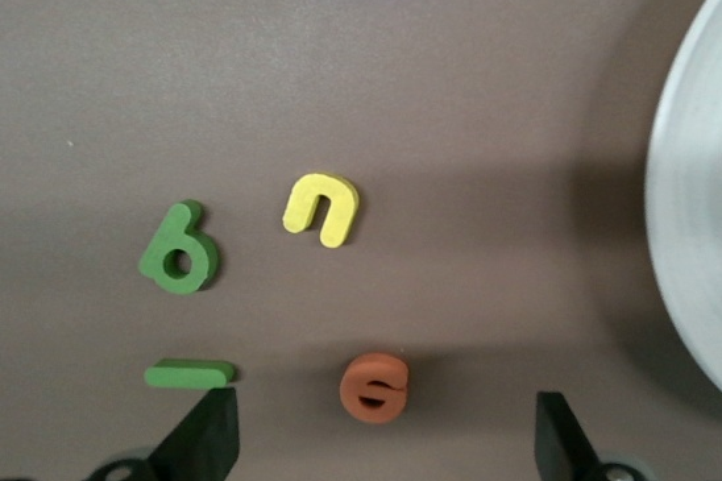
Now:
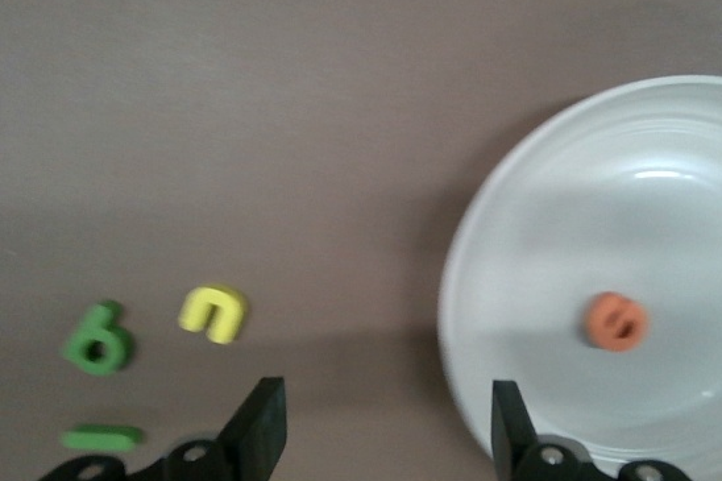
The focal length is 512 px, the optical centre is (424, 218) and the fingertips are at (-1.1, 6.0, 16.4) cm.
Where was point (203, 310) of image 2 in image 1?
[309, 203]
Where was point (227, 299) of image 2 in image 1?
[338, 188]
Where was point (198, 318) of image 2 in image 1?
[302, 214]
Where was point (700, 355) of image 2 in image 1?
out of view
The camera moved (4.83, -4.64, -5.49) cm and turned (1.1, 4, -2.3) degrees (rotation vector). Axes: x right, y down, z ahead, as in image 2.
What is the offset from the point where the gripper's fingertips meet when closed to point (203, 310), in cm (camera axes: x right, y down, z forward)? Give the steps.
Match in image 1: (309, 203)
Lens distortion: small
Corrected for the turn = (309, 203) rotated by (-1.1, -4, 2.3) degrees = (271, 207)
Parallax in y = 207 - 310 = -103 px
Pixels from centre = 207 - 218 = -11 px
Depth = (focal length * move down - pixels from centre * move ahead) / parallax = (512 * (-4.64) - (-11) * (-5.49)) / (-103) = (-2375.68 - 60.39) / (-103) = -2436.07 / (-103) = 23.7 cm
Right of the camera = (x - centre x) * depth / focal length = (203 - 424) * 23.7 / 512 = -10.2 cm
Down from the camera = (y - centre y) * depth / focal length = (310 - 218) * 23.7 / 512 = 4.3 cm
From the fingertips = (right, down, depth) - fingertips = (-10.2, 4.3, 23.7) - (-1.1, 6.0, 16.4) = (-9.1, -1.7, 7.3) cm
Between the fingers? no
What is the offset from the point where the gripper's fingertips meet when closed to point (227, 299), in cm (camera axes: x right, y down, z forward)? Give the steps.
Match in image 1: (338, 188)
Lens distortion: small
Corrected for the turn = (338, 188) rotated by (-1.1, -4, 2.3) degrees = (302, 193)
Parallax in y = 193 - 299 = -106 px
Pixels from centre = 193 - 218 = -25 px
Depth = (focal length * move down - pixels from centre * move ahead) / parallax = (512 * (-4.64) - (-25) * (-5.49)) / (-106) = (-2375.68 - 137.25) / (-106) = -2512.93 / (-106) = 23.7 cm
Right of the camera = (x - centre x) * depth / focal length = (227 - 424) * 23.7 / 512 = -9.1 cm
Down from the camera = (y - centre y) * depth / focal length = (299 - 218) * 23.7 / 512 = 3.7 cm
From the fingertips = (right, down, depth) - fingertips = (-9.1, 3.7, 23.7) - (-1.1, 6.0, 16.4) = (-8.0, -2.3, 7.3) cm
Between the fingers? no
